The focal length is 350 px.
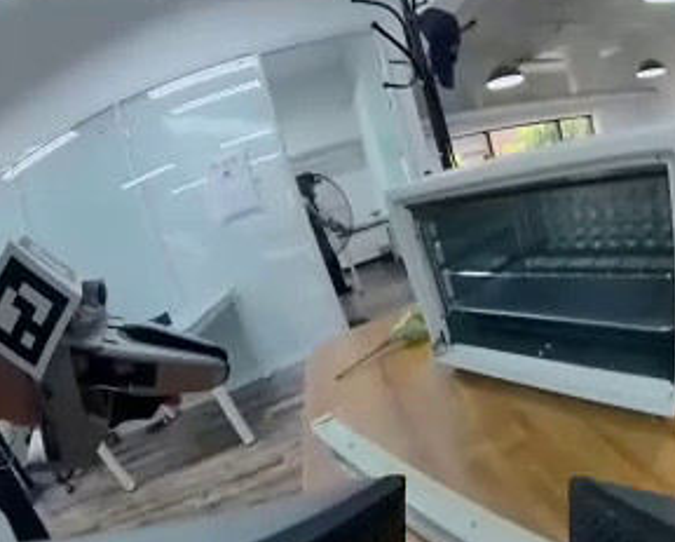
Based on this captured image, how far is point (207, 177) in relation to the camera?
2.680 m

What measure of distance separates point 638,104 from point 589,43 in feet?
6.262

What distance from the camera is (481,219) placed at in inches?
20.14

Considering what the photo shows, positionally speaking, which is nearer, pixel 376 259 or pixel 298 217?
pixel 298 217

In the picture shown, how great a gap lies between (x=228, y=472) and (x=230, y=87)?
2.448m

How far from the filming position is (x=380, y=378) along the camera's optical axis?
547mm

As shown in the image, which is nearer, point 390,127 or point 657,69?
point 390,127

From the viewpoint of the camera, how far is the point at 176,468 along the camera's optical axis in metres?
2.022

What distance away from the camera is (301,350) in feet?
9.413

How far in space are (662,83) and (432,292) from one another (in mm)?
7176

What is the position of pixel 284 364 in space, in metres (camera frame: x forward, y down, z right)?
(2.875, 0.724, -0.435)

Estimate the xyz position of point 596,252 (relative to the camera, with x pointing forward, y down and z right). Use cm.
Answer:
(44.3, -3.9, 38.8)

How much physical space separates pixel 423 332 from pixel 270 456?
1.494m

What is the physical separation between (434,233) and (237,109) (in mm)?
2575

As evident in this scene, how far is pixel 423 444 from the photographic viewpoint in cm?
35.8

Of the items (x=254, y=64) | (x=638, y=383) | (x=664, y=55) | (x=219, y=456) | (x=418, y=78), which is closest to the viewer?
(x=638, y=383)

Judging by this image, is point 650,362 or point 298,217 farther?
point 298,217

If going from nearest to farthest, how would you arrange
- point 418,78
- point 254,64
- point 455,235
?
point 455,235 < point 418,78 < point 254,64

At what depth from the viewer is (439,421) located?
1.255 ft

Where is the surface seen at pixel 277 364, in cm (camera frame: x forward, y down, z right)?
(287.1, 72.1, -48.9)

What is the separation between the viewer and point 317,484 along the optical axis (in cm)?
37.4

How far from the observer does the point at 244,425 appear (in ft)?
6.443

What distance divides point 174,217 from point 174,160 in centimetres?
39.0
